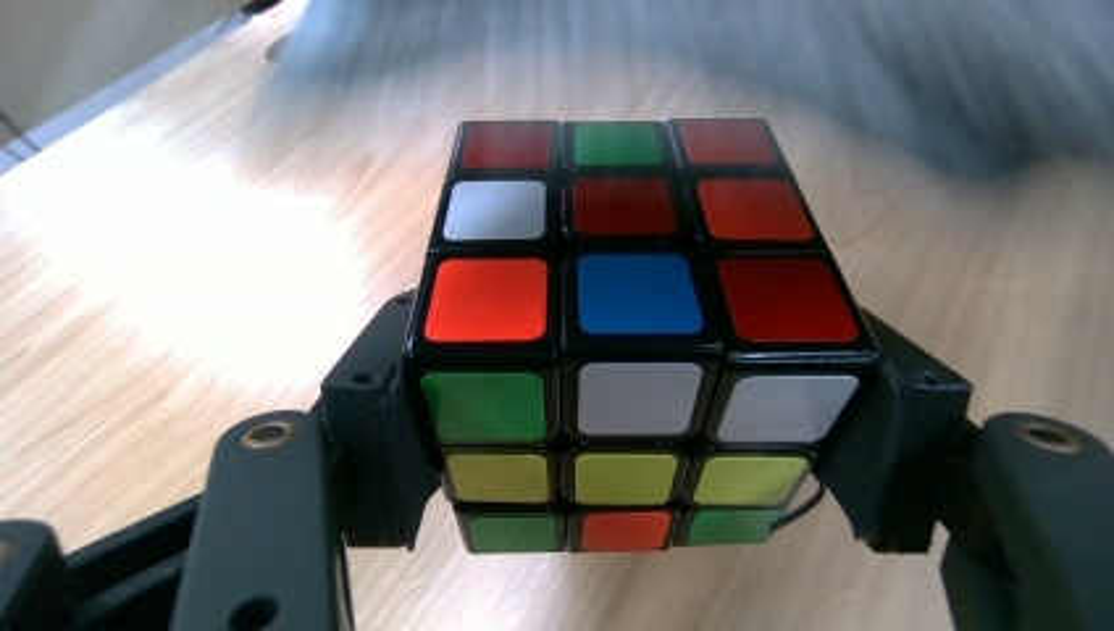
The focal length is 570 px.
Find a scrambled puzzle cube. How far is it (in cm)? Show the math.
Position in the image: (631, 327)
Edge pixels: (410, 338), (867, 332)
Span in pixels = sqrt((867 - 410)^2 + (338 - 332)^2) = 457 px
Real span ≈ 6.3 cm
Distance from the camera = focal length * real span / span in pixels = 570 * 6.3 / 457 = 7.9 cm
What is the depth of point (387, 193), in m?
0.273
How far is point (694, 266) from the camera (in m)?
0.086
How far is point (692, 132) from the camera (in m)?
0.113
